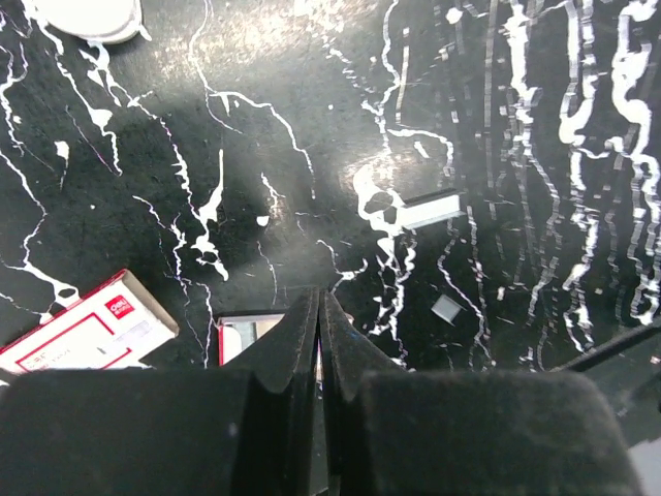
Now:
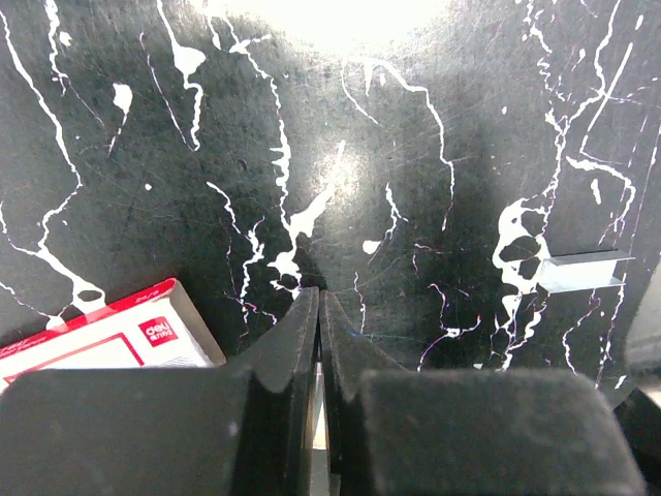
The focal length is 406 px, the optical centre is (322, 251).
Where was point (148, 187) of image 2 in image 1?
[92, 207]
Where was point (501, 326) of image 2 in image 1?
[384, 263]
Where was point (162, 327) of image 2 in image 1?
[121, 303]
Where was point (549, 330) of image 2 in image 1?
[425, 260]
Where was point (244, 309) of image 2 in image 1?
[182, 283]
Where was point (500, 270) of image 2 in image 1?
[368, 221]
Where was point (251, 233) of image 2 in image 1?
[173, 226]
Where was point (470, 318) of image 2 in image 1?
[358, 262]
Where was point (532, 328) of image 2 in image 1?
[411, 261]
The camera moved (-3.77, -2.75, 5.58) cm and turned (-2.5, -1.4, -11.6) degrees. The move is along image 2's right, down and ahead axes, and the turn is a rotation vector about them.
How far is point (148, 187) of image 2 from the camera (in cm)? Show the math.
Match in image 1: (92, 207)
Lens distortion: small
Corrected for the turn = (92, 207) rotated by (2.5, 1.4, 11.6) degrees = (118, 146)
Parallax in y = 146 - 187 = -41 px
Pixels from centre = 146 - 251 = -105 px
Depth = (focal length × move down - pixels from centre × move ahead) / parallax = (406 × (-2.75) - (-105) × 5.58) / (-41) = (-1116.5 - (-585.9)) / (-41) = -530.6 / (-41) = 12.9 cm
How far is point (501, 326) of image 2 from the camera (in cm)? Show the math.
Match in image 1: (384, 263)
Lens distortion: small
Corrected for the turn = (384, 263) rotated by (2.5, 1.4, 11.6) degrees = (392, 259)
Parallax in x = 392 - 501 = -109 px
Pixels from centre = 392 - 322 = 70 px
Depth = (focal length × move right - pixels from centre × move ahead) / parallax = (406 × (-3.77) - 70 × 5.58) / (-109) = (-1530.62 - 390.6) / (-109) = -1921.22 / (-109) = 17.6 cm
